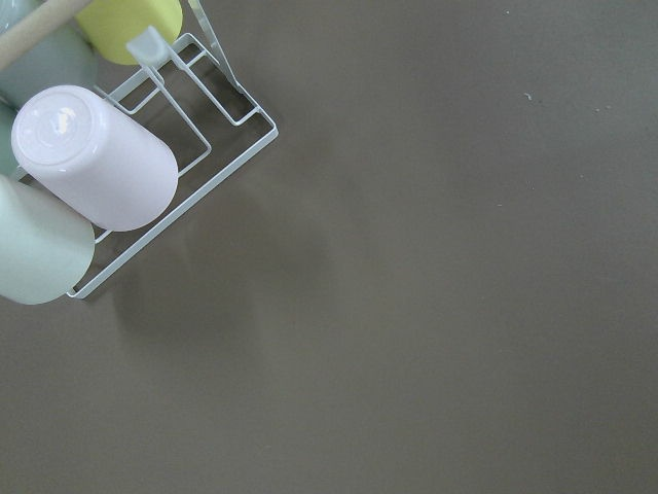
From where the picture was taken, the spot at (227, 469) is about 375 millimetres away.
The camera is separated from the spot at (159, 461) by 380 millimetres.
From the viewpoint of this photo, the spot at (115, 417) is 389 millimetres away.
Measured from the camera, the spot at (412, 394) is 379 millimetres away.
Relative to the camera, the spot at (170, 352) sits at a depth of 398 millimetres.
The spot at (246, 244) is at a depth of 414 millimetres.
From where the picture was taken, the spot at (444, 352) is about 384 millimetres away.
